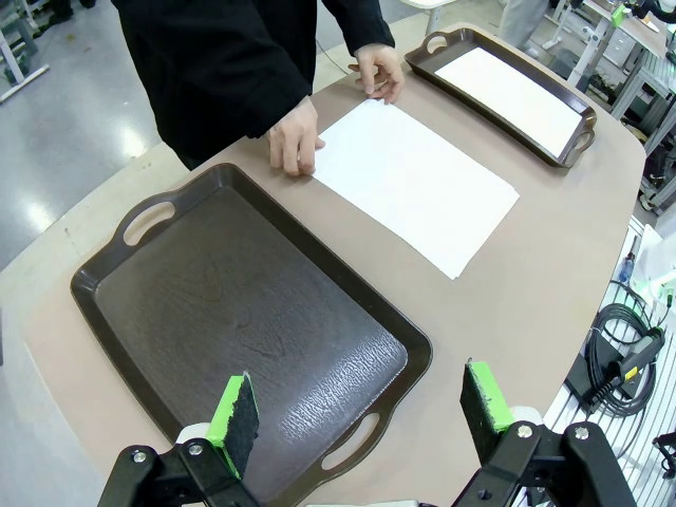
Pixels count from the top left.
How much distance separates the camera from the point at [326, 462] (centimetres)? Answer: ~37.0 cm
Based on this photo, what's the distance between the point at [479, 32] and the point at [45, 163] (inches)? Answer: ~84.7 in
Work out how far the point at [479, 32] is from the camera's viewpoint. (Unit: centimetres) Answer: ~77.8 cm
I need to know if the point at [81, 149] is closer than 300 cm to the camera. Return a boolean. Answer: true
